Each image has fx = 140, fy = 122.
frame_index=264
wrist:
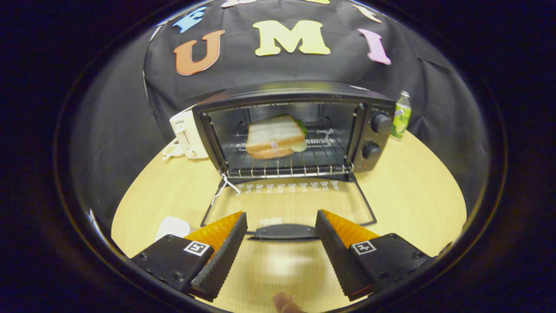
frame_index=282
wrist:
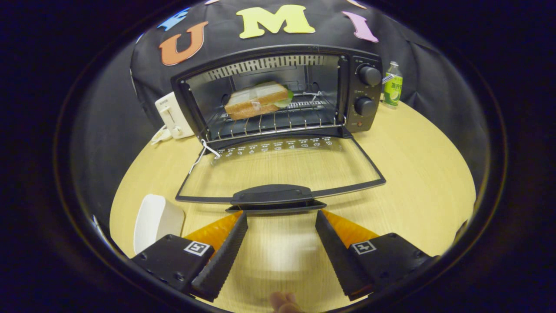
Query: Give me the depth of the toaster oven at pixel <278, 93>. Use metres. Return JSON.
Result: {"estimate_m": 0.186}
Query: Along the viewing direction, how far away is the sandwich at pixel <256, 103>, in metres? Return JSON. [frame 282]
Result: {"estimate_m": 0.192}
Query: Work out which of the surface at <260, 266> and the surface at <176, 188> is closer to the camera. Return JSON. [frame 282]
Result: {"estimate": "surface at <260, 266>"}
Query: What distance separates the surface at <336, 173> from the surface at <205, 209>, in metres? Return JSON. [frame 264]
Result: {"estimate_m": 0.257}
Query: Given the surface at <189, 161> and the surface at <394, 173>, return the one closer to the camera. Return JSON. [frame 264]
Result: {"estimate": "surface at <394, 173>"}
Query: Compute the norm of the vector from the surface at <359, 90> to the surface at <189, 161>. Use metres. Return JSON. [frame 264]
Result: {"estimate_m": 0.465}
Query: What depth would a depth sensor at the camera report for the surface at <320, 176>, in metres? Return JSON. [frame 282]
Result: {"estimate_m": 0.182}
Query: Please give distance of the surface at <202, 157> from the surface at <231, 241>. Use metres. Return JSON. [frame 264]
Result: {"estimate_m": 0.339}
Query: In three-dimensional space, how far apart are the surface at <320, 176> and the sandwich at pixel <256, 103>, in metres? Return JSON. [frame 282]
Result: {"estimate_m": 0.149}
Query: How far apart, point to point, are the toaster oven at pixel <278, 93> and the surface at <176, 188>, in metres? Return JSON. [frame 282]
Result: {"estimate_m": 0.251}
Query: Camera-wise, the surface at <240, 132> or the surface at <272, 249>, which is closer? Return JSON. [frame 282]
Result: {"estimate": "surface at <272, 249>"}
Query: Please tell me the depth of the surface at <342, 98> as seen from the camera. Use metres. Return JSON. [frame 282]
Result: {"estimate_m": 0.181}
